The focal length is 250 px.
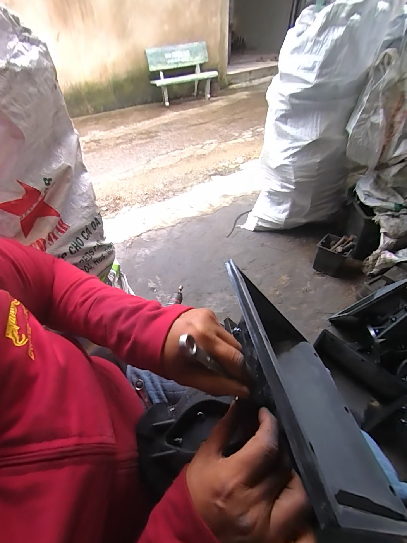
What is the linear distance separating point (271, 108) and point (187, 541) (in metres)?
1.438

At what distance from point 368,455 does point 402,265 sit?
997 mm

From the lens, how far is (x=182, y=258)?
1.372 m

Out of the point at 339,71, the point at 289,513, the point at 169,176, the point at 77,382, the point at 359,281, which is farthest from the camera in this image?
the point at 169,176

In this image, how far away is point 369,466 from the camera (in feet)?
0.867

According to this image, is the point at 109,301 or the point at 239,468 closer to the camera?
the point at 239,468

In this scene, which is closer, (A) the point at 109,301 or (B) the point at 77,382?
(B) the point at 77,382

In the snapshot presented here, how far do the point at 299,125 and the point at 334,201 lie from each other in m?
0.430

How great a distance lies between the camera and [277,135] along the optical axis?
125.4 centimetres

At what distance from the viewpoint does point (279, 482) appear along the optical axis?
186mm

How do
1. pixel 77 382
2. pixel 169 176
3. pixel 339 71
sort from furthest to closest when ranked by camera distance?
pixel 169 176
pixel 339 71
pixel 77 382

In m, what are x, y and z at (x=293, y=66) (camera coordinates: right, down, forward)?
(0.375, -0.858, 1.169)

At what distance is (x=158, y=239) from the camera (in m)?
1.480

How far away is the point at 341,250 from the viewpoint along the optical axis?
116.2cm

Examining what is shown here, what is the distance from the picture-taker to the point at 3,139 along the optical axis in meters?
0.345

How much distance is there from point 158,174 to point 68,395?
2.628 m

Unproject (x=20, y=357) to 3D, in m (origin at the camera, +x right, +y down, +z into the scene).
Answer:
(-0.152, 0.072, 0.198)

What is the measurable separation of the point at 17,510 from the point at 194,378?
148 millimetres

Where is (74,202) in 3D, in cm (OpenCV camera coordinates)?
(-27.5, -14.4, 53.9)

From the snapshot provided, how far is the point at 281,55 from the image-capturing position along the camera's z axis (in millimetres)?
1256

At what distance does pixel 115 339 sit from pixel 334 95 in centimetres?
127.9

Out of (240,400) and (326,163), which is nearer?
(240,400)

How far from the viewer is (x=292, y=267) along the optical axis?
126.8 cm
